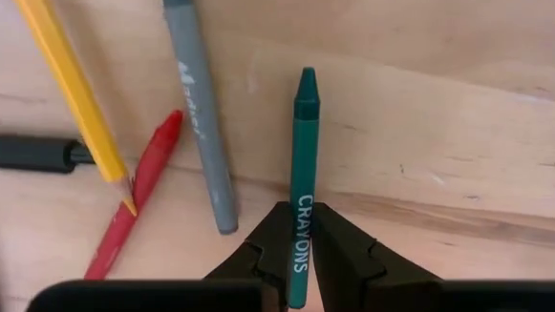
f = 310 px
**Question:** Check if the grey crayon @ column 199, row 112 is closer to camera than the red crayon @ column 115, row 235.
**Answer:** Yes.

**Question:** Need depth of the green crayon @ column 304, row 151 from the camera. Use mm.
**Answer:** Close to 94mm.

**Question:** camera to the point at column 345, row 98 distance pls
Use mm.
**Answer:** 95mm.

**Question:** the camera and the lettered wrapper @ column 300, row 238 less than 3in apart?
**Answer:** No.

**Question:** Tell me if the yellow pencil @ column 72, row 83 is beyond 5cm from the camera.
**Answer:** Yes.

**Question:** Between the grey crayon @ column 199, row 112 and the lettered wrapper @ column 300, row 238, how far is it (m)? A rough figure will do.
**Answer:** Best guess: 0.05m.

